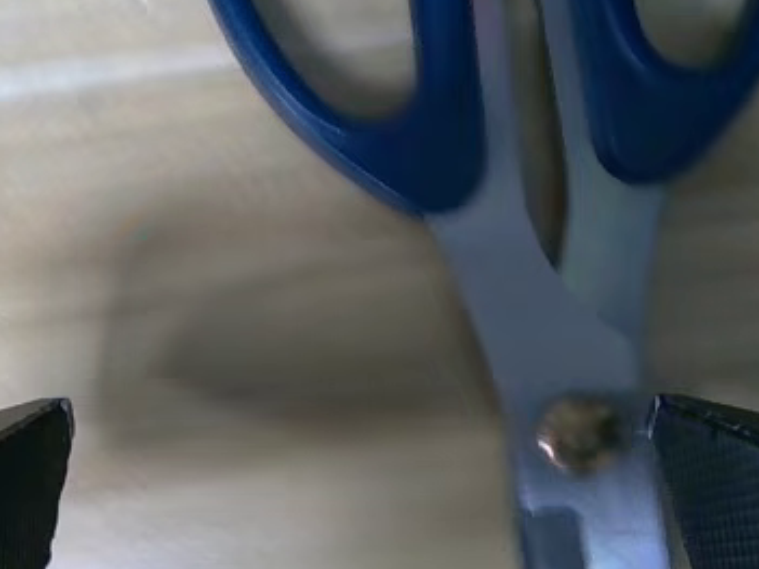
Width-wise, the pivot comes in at 0.4 inches.
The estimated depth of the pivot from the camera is 4.1 inches.
